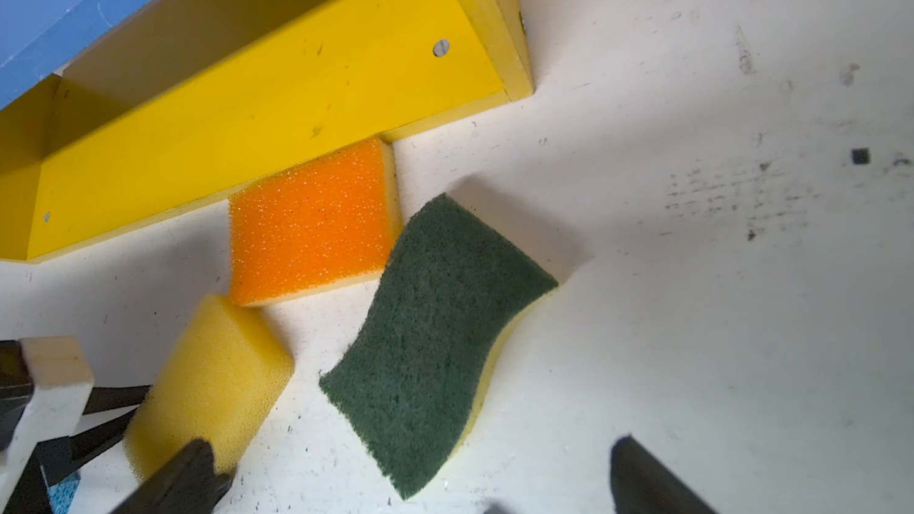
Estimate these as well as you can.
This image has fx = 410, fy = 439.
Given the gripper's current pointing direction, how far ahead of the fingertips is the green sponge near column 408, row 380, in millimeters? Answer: 74mm
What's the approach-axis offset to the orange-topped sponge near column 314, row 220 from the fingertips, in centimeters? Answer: 14.9cm
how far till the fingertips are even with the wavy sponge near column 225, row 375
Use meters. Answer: 0.113m
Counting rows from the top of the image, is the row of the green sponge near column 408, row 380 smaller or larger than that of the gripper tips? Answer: smaller
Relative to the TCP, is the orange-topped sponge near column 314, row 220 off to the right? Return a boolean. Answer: false
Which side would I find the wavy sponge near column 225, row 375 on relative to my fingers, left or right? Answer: left
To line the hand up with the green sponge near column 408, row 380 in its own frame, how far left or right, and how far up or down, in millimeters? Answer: left: 3mm and down: 53mm
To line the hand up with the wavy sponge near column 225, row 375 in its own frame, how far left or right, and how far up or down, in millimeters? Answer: left: 109mm and down: 91mm
